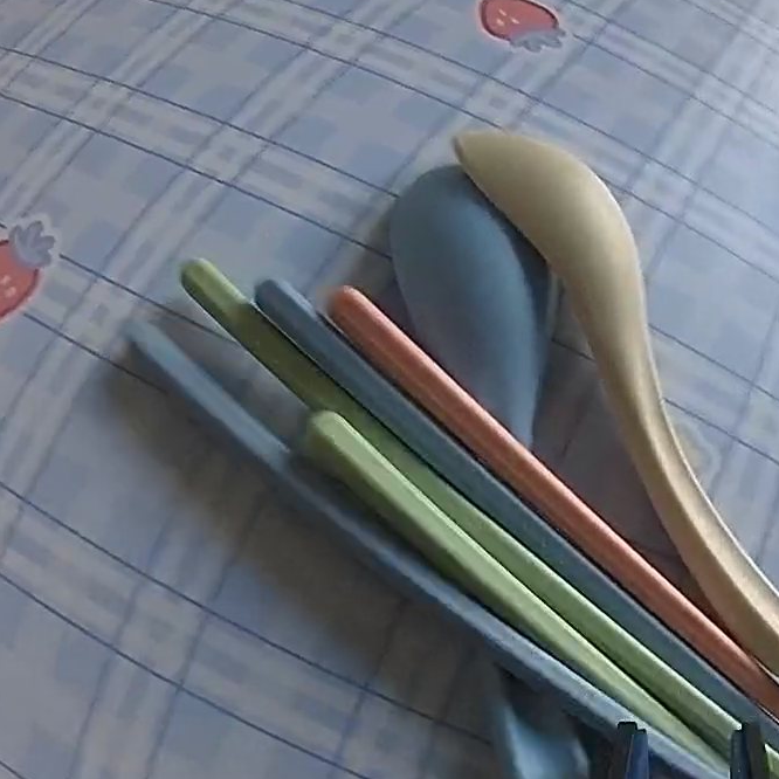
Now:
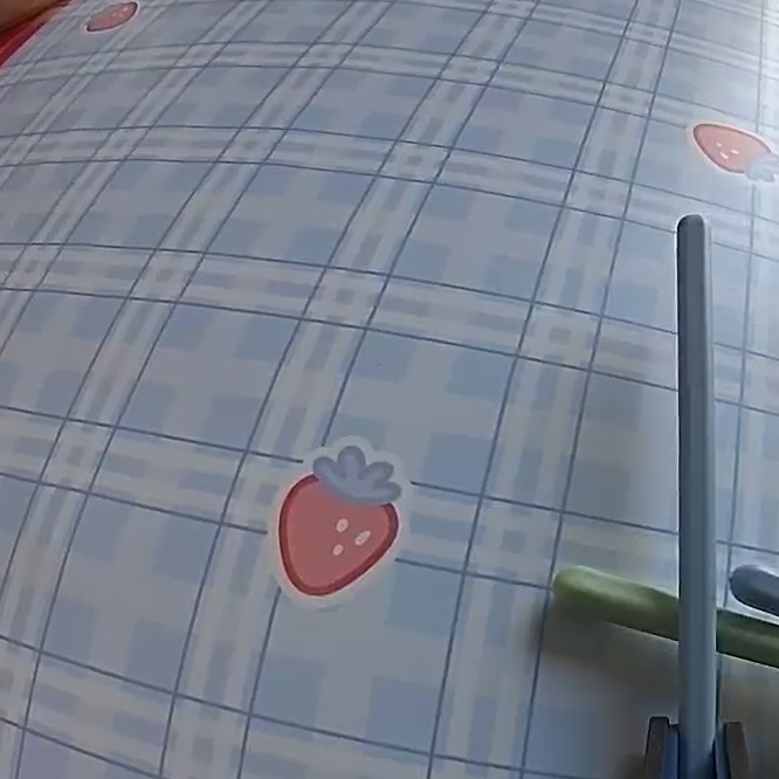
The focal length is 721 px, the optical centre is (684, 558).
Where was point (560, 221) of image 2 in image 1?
[294, 59]
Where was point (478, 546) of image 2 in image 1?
[76, 313]
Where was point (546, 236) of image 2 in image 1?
[272, 70]
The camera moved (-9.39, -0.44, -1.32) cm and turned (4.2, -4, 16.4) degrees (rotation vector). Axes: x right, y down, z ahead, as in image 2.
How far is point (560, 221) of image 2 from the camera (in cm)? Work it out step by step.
In image 1: (294, 59)
Lens distortion: too large to triangulate
Depth ≈ 16.5 cm
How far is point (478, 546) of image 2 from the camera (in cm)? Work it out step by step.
In image 1: (76, 313)
Lens distortion: too large to triangulate
Depth ≈ 13.2 cm
